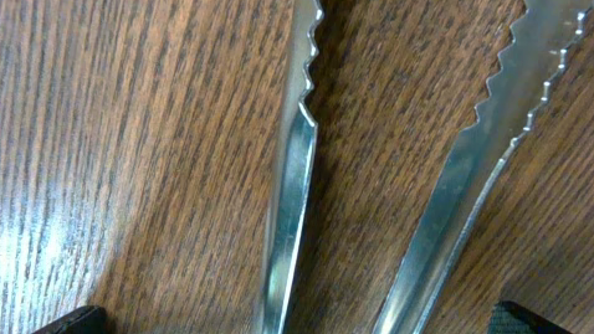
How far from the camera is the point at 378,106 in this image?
78mm

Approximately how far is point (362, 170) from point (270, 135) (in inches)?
0.79

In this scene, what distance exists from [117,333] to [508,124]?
0.10 meters

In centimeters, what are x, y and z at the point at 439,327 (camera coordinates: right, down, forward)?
(3.5, 4.0, 9.8)

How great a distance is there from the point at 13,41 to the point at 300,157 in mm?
56

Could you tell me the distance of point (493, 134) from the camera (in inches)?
3.14

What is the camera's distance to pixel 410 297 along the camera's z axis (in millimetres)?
94

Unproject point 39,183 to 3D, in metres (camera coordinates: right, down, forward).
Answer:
(-0.053, 0.003, 0.083)

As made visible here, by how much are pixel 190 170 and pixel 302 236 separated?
0.090 ft

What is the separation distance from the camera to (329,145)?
8.1cm

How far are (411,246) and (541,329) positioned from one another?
2.9 cm

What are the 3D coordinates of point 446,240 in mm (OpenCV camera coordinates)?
(33, 16, 88)

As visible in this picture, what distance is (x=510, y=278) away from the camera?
3.65 inches

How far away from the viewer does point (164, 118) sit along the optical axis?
78 millimetres

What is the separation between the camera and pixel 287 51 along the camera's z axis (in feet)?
0.24

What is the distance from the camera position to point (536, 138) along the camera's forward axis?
8.1 cm

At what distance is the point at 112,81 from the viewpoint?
7.6 cm

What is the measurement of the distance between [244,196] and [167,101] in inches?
0.95
